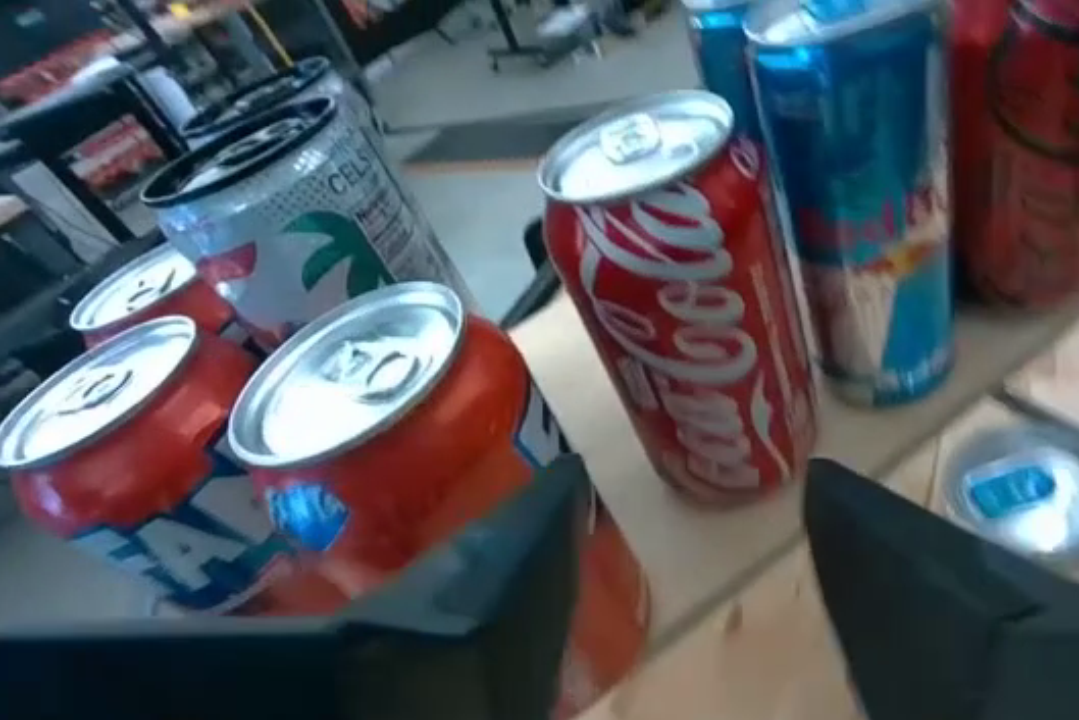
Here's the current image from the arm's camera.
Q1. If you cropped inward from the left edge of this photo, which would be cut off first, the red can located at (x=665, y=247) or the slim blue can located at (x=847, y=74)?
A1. the red can

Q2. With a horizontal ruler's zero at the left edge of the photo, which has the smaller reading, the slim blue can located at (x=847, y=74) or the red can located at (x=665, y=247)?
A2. the red can

